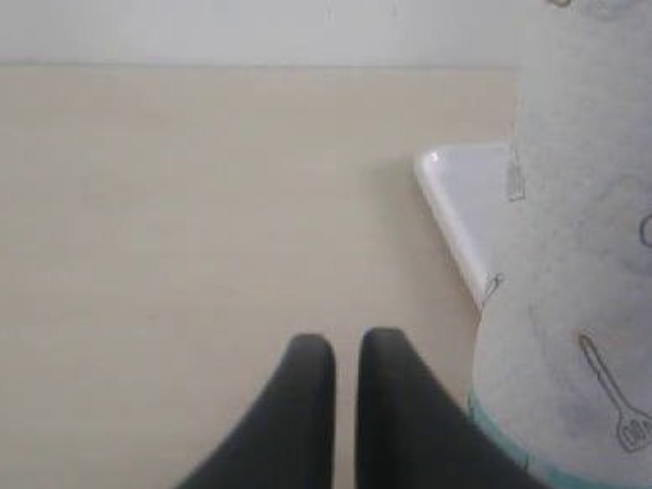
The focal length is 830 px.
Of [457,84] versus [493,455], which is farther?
[457,84]

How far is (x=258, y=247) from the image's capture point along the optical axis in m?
0.46

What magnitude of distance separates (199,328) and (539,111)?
23.8 centimetres

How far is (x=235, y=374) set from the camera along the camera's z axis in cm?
37.9

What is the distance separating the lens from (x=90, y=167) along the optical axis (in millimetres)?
521

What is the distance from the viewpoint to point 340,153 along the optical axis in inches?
21.71

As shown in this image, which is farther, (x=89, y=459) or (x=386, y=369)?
(x=89, y=459)

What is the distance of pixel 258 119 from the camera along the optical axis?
0.59 metres

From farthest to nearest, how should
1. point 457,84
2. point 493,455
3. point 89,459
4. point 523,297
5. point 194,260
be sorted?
point 457,84
point 194,260
point 89,459
point 523,297
point 493,455

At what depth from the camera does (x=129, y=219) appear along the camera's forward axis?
18.73 inches

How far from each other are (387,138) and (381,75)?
0.359 feet

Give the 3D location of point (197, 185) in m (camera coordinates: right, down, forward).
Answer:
(-0.078, -0.036, 0.508)

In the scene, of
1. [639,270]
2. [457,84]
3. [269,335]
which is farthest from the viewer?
[457,84]

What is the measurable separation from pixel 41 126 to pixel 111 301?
0.20m

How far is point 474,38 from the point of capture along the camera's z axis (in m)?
0.66

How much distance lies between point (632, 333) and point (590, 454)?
0.142 ft

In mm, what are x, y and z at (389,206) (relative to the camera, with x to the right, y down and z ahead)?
(38, -23, 501)

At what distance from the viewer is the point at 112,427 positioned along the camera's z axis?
1.152 ft

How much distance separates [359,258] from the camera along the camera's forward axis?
0.45m

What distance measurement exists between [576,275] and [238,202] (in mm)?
307

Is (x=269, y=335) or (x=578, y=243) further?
(x=269, y=335)

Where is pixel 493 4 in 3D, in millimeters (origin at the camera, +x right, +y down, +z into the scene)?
(131, -188, 646)

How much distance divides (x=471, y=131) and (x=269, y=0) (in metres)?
0.18
